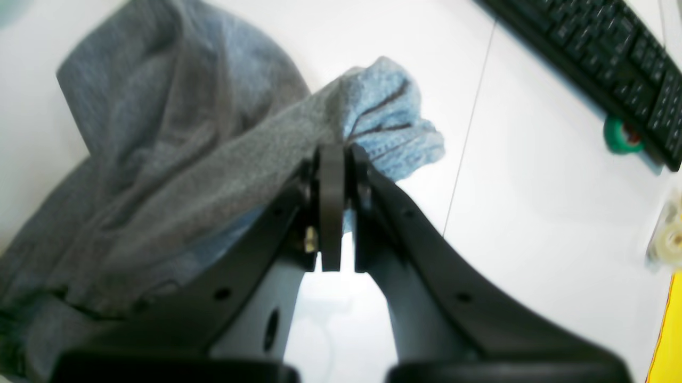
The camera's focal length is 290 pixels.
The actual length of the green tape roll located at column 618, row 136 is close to 2 inches.
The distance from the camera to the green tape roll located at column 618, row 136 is 13 inches.
